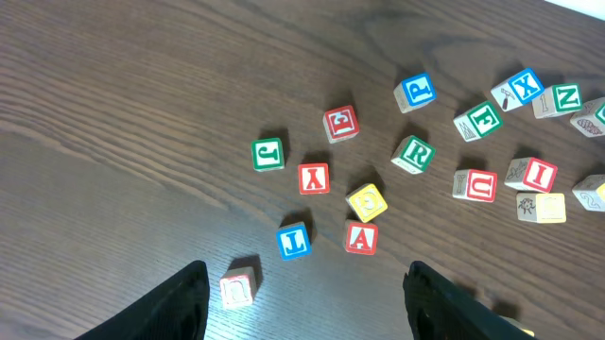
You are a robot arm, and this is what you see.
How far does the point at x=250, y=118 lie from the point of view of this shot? 35 centimetres.
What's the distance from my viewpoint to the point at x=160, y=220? 34 centimetres.
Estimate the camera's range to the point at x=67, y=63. 35 centimetres.
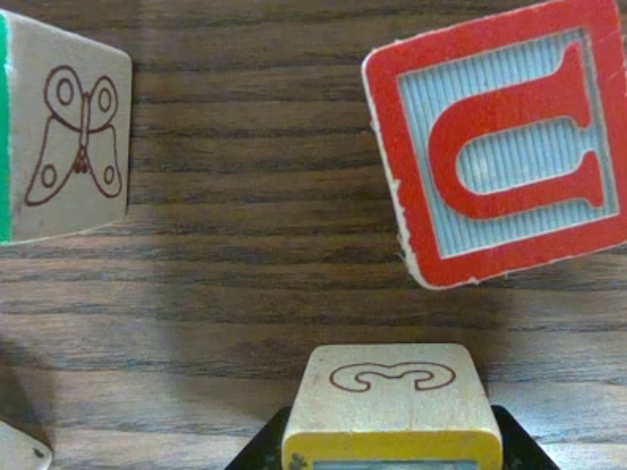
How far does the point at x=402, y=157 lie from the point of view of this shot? 6 centimetres.
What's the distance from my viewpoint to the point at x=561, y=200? 6 centimetres.
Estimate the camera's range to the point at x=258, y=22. 9 centimetres.
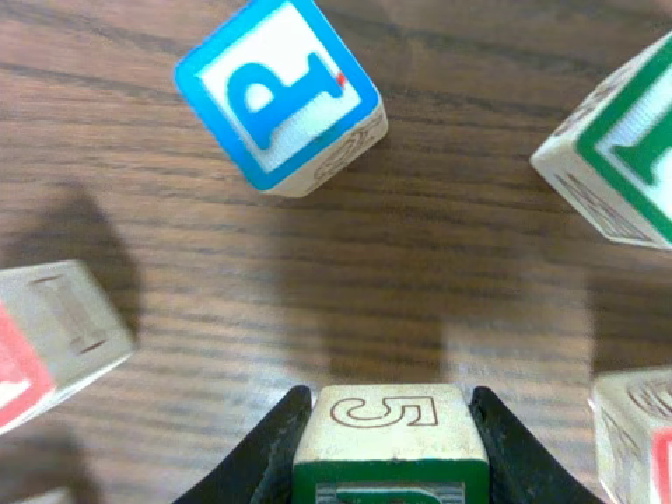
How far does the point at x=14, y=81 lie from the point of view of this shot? 13 centimetres.
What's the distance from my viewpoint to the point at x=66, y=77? 13 centimetres.
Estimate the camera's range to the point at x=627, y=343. 11 centimetres.
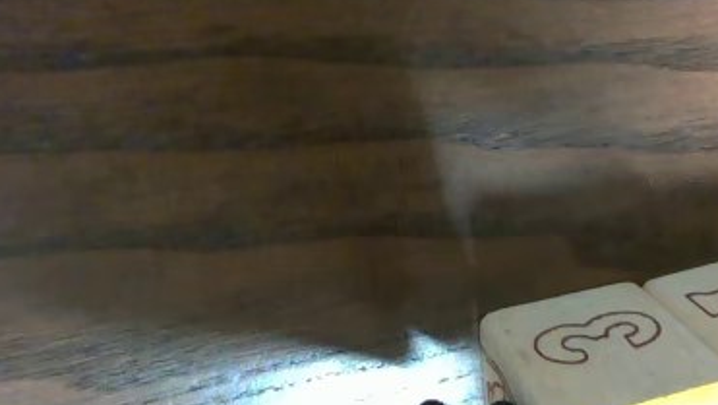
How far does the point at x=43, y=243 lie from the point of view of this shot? 9 centimetres.
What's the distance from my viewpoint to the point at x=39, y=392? 10 centimetres.
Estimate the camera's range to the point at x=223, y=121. 9 centimetres.
